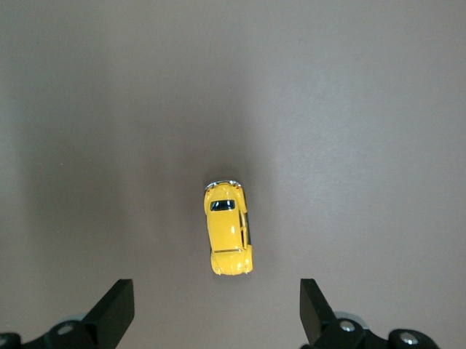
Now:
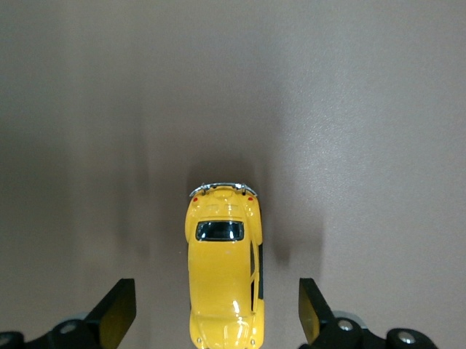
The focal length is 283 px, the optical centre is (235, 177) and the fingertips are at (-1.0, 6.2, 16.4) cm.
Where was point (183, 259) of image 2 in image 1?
[204, 226]
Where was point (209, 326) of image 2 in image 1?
[221, 258]
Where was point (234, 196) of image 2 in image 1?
[229, 187]
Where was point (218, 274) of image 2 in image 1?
[223, 227]
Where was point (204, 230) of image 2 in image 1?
[215, 206]
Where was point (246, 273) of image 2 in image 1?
[238, 225]
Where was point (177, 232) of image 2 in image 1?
[199, 212]
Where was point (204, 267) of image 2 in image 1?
[216, 225]
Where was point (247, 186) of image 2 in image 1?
[236, 182]
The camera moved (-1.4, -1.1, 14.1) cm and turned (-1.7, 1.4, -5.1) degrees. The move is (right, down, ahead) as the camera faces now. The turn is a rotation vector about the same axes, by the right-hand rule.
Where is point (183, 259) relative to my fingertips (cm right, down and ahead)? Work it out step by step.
Match in image 1: (204, 226)
Lens distortion: small
With the camera's turn undone = (204, 226) rotated by (1.7, -1.4, 5.1) degrees = (193, 214)
Shift in y = 214 − 259 = -45 px
Pixels from centre = 214 − 177 = 37 px
Depth = (focal length × move down − pixels from centre × move ahead) / shift = (283 × (-1.1) − 37 × 14.1) / (-45) = (-311.3 − 521.7) / (-45) = -833 / (-45) = 18.5 cm
Right of the camera = (x − centre x) × depth / focal length = (183 − 235) × 18.5 / 283 = -3.4 cm
Down from the camera = (y − centre y) × depth / focal length = (259 − 177) × 18.5 / 283 = 5.4 cm
From the fingertips = (right, down, depth) − fingertips = (-3.4, 5.4, 18.5) − (-1.0, 6.2, 16.4) = (-2.4, -0.8, 2.1) cm
Would closing now pinch that exact spot? no
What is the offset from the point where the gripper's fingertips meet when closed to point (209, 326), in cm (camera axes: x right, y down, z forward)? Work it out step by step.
Match in image 1: (221, 258)
Lens distortion: small
With the camera's turn undone = (221, 258) rotated by (1.7, -1.4, 5.1) degrees = (207, 247)
Shift in y = 247 − 326 = -79 px
Pixels from centre = 247 − 177 = 70 px
Depth = (focal length × move down − pixels from centre × move ahead) / shift = (283 × (-1.1) − 70 × 14.1) / (-79) = (-311.3 − 987) / (-79) = -1298.3 / (-79) = 16.4 cm
Right of the camera = (x − centre x) × depth / focal length = (209 − 235) × 16.4 / 283 = -1.5 cm
Down from the camera = (y − centre y) × depth / focal length = (326 − 177) × 16.4 / 283 = 8.6 cm
From the fingertips = (right, down, depth) − fingertips = (-1.5, 8.6, 16.4) − (-1.0, 6.2, 16.4) = (-0.5, 2.4, 0.0) cm
Would closing now pinch that exact spot? no
